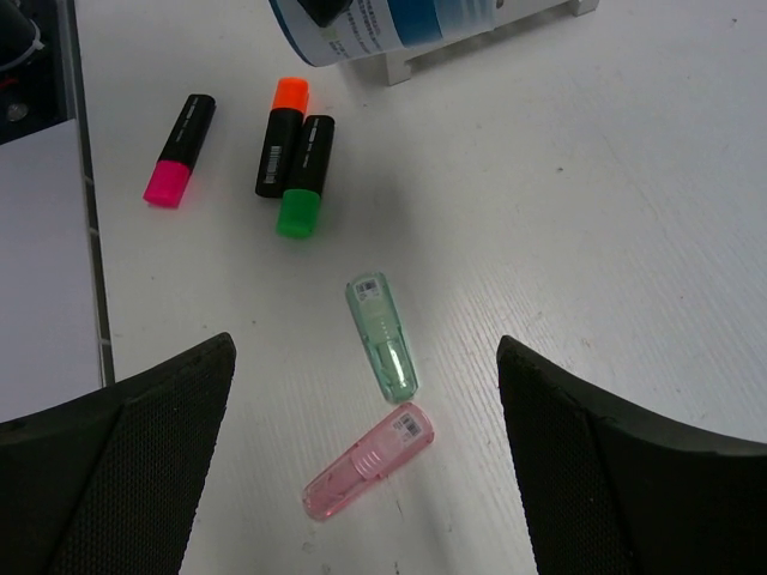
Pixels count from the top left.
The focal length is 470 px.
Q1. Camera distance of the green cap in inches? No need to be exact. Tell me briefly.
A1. That's 13 in.

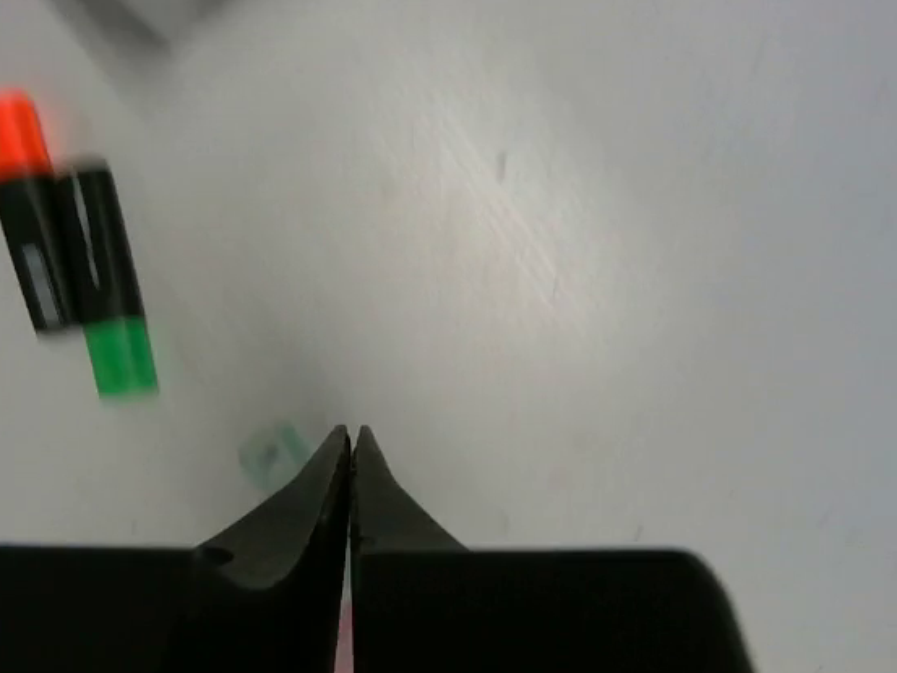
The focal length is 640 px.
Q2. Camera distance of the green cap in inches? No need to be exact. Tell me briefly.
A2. That's 11 in.

